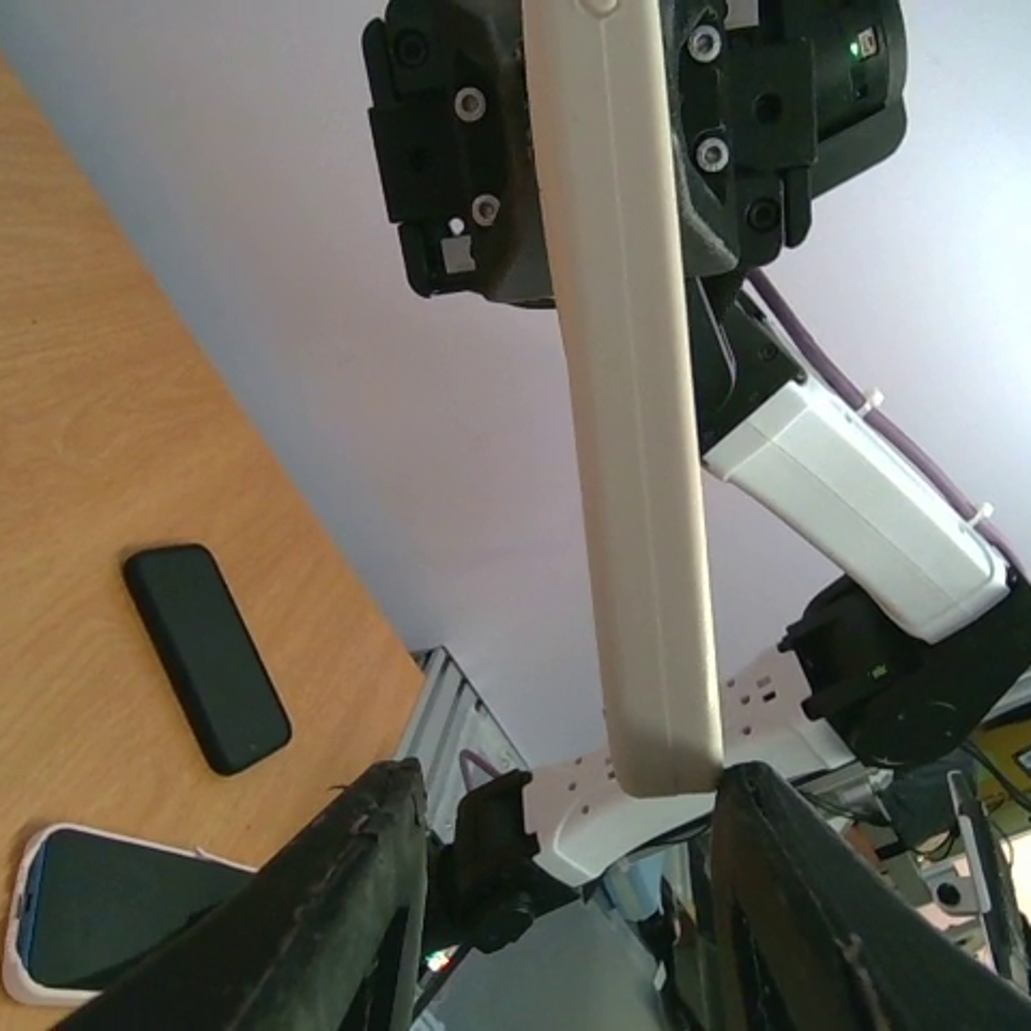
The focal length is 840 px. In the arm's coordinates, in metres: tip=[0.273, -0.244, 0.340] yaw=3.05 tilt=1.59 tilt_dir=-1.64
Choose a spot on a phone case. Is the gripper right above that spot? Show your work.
Phone case: at (22, 986)
Going straight down, the gripper lands at: (568, 807)
Gap right in the image ~ 0.095 m, after correcting for the viewing angle (in raw pixels, the point is left of the landing spot)
Gap up in the image ~ 0.158 m, after correcting for the viewing angle (in raw pixels, the point is below the landing spot)
Image right, in the arm's axes = (cos(yaw), sin(yaw)) = (cos(3.05), sin(3.05)) = (-0.996, 0.091)
Image up, in the arm's axes = (-sin(yaw), cos(yaw)) = (-0.091, -0.996)
Move = gap right * image right + gap up * image up = 0.095 * (-0.996, 0.091) + 0.158 * (-0.091, -0.996) = (-0.109, -0.149) m
Target = tip + move = (0.273, -0.244) + (-0.109, -0.149) = (0.164, -0.393) m
Length of the move = sqrt((-0.109)**2 + (-0.149)**2) = 0.185 m
Lined up (within 0.02 m)? 0.185 >= 0.02, so no
